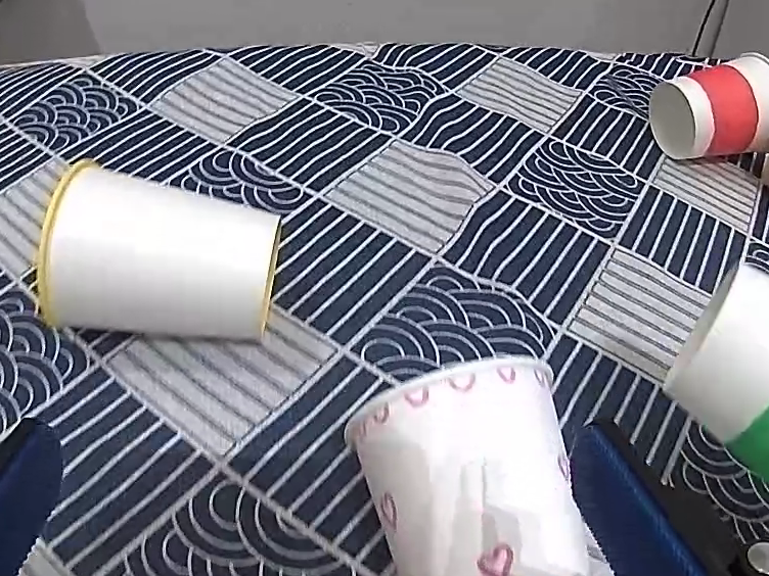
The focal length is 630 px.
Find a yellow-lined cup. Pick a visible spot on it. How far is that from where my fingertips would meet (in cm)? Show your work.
Where the fingertips would meet: at (311, 415), depth ≈ 13.1 cm
Yellow-lined cup: at (130, 253), depth ≈ 23.5 cm
Ahead = object depth - fingertip depth = 23.5 - 13.1 = 10.4 cm
Right of the fingertips ≈ -7.0 cm
Down from the fingertips ≈ -3.4 cm
Distance = sqrt(ahead^2 + right^2 + down^2) = sqrt(10.4^2 + (-7.0)^2 + (-3.4)^2) = 13.0 cm
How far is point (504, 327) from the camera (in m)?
0.279
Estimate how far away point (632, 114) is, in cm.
41.0
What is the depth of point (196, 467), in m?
0.231
